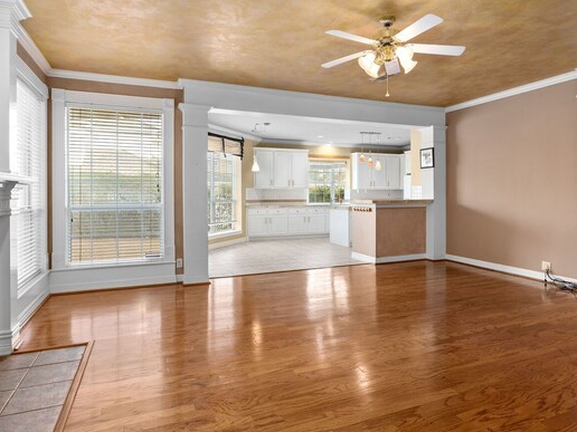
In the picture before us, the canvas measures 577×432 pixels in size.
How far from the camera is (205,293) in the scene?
4383 millimetres

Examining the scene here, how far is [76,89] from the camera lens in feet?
14.1

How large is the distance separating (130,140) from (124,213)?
36.4 inches

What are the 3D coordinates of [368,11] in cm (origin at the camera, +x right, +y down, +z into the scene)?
(63, -161, 279)

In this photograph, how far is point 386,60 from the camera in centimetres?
286

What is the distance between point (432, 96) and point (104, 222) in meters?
4.86

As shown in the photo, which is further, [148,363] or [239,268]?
[239,268]

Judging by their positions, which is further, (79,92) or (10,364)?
(79,92)

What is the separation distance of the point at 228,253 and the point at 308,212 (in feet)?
9.93

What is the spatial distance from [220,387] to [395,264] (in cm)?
436

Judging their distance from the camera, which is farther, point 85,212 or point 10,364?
point 85,212

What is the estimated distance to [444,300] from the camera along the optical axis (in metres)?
3.94

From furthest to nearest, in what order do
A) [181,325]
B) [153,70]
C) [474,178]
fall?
1. [474,178]
2. [153,70]
3. [181,325]

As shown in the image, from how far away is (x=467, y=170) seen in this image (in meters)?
5.79

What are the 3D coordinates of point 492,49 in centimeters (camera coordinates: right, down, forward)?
(205, -167, 354)

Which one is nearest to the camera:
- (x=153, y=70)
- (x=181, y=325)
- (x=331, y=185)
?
(x=181, y=325)

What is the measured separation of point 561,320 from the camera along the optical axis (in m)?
3.29

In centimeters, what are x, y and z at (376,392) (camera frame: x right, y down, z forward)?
(51, 103, 216)

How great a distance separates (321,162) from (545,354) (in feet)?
26.8

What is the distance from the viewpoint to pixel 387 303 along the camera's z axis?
12.8ft

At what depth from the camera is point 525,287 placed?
14.6ft

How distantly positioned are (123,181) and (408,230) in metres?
4.49

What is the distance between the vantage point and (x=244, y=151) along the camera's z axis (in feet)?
28.5
